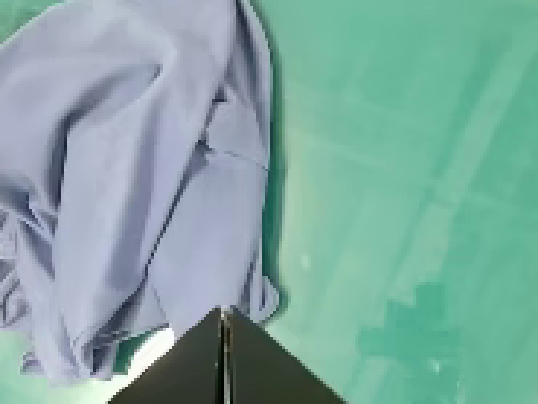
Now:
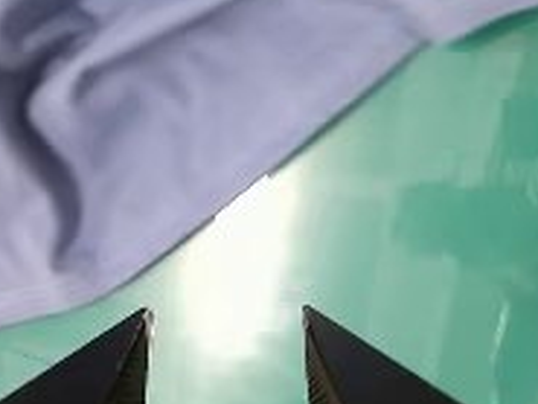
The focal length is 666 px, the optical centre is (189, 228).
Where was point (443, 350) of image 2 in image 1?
out of view
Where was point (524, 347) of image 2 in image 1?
out of view
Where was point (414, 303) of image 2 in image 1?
out of view
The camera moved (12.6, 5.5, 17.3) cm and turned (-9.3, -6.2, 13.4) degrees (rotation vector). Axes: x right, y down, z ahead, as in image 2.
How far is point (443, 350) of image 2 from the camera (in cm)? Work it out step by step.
In image 1: out of view, so can't triangulate
Estimated depth ≈ 32.8 cm
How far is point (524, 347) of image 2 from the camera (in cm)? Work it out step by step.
In image 1: out of view, so can't triangulate
Estimated depth ≈ 31.4 cm
